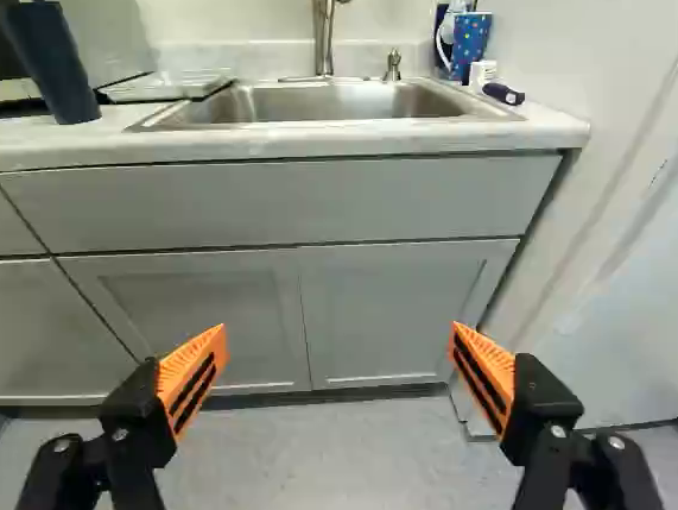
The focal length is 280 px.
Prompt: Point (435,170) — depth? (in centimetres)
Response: 44.6 cm, roughly.

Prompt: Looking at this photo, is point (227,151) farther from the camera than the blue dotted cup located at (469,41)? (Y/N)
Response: N

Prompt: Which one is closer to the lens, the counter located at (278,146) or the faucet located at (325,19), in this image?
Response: the counter

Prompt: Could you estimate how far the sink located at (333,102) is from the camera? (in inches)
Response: I'd say 30.1 in.

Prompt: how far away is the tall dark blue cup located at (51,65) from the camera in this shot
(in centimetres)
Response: The camera is 40.9 cm from the tall dark blue cup located at (51,65).

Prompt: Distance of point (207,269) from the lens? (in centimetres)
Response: Maybe 51.8 cm.

